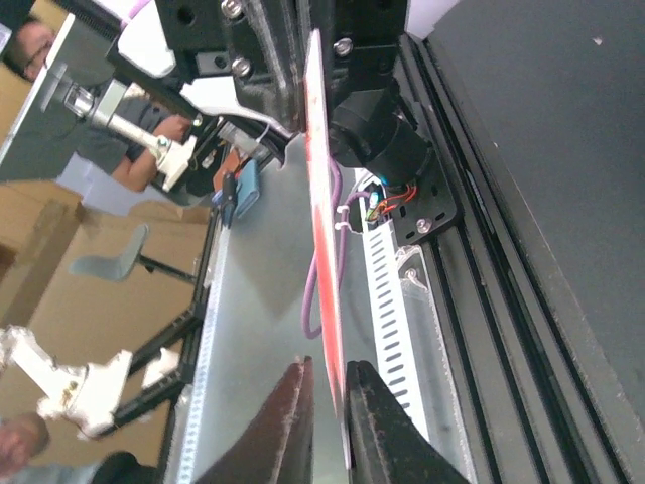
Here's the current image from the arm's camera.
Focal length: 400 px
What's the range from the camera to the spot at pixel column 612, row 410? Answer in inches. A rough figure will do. 9 inches
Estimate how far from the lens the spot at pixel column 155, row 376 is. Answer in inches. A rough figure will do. 29 inches
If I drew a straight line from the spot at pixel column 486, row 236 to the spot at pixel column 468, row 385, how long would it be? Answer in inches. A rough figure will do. 5 inches
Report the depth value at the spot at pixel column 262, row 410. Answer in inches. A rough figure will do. 3 inches
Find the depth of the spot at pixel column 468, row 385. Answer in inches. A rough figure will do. 11 inches
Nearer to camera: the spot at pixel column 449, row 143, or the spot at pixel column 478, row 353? the spot at pixel column 478, row 353
